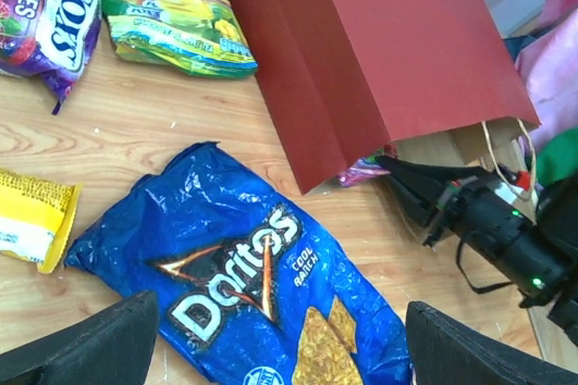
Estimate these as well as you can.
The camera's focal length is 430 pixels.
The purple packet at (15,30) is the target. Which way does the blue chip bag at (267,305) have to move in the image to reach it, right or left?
left
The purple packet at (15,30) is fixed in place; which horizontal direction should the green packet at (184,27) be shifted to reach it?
left
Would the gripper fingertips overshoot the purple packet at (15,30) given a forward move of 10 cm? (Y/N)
N
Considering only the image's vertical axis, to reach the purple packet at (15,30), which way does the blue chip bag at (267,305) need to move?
up
